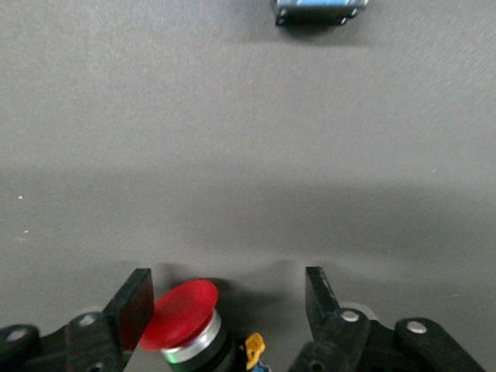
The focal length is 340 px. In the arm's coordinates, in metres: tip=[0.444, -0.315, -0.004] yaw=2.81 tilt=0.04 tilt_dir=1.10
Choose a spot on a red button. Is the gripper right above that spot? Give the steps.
Red button: pixel (180, 315)
Spot straight below the gripper: (230, 291)
Offset right in the image ~ -0.019 m
Offset up in the image ~ 0.004 m
Image right, in the arm's axes = (cos(yaw), sin(yaw)) = (cos(2.81), sin(2.81)) = (-0.946, 0.326)
Image up, in the arm's axes = (-sin(yaw), cos(yaw)) = (-0.326, -0.946)
Move = offset right * image right + offset up * image up = -0.019 * (-0.946, 0.326) + 0.004 * (-0.326, -0.946) = (0.017, -0.010) m
Goal = tip + move = (0.444, -0.315) + (0.017, -0.010) = (0.461, -0.325) m
Distance to move = sqrt(0.017**2 + (-0.010)**2) = 0.01972 m
Lined up (within 0.02 m)? 0.01972 < 0.02, so yes
